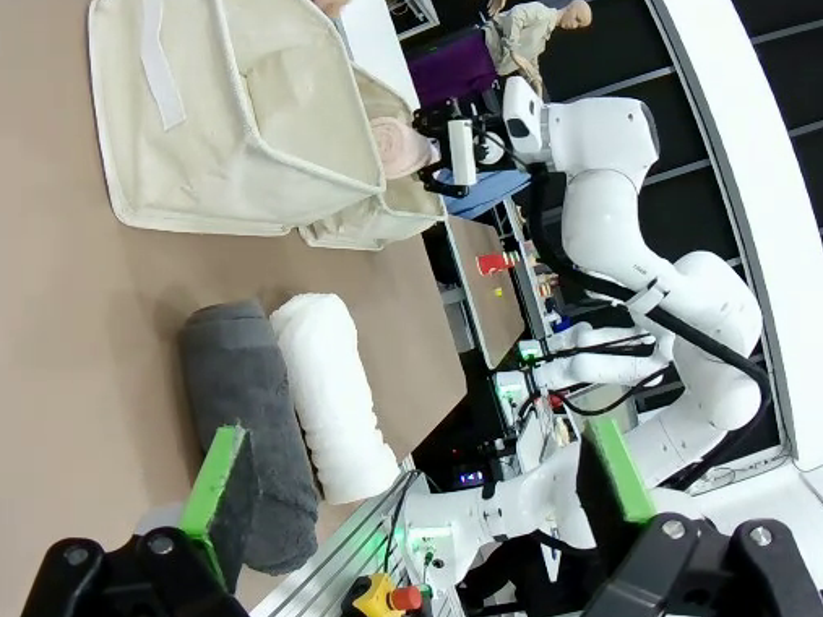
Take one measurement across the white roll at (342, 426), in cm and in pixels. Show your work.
Physical span ≈ 20.7 cm
Edge pixels: (302, 294), (365, 498)
Apparent span = √((365 - 302)² + (498 - 294)²) = 214 px
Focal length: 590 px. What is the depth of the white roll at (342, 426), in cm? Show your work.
Distance = focal length × physical span / apparent span = 590 × 20.7 / 214 = 57.1 cm
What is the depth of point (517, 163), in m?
0.709
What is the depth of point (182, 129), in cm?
39.5
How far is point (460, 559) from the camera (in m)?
1.011
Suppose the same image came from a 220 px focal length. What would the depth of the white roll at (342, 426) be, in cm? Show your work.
Distance = focal length × physical span / apparent span = 220 × 20.7 / 214 = 21.3 cm
